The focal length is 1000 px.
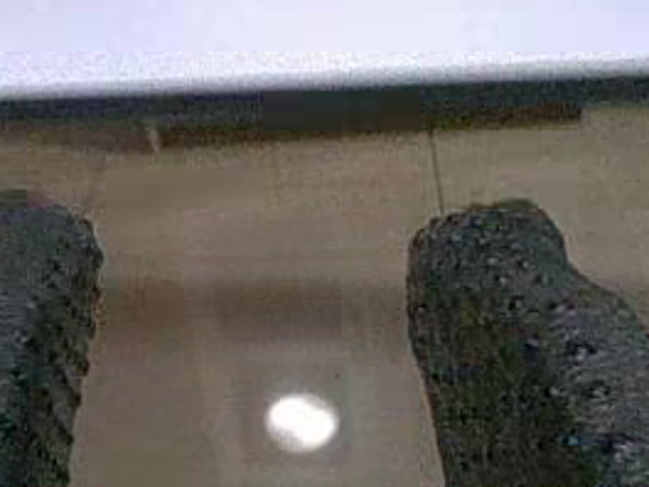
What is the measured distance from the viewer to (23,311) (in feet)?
0.243

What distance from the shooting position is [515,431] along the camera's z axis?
0.080m

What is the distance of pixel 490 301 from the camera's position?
0.087 m

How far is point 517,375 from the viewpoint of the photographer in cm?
8.1

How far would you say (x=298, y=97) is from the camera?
350mm

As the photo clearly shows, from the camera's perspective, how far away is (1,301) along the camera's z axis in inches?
2.93

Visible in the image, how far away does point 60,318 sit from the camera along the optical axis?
8.3 cm

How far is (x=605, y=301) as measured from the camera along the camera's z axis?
0.273ft

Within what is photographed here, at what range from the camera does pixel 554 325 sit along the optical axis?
0.079 meters
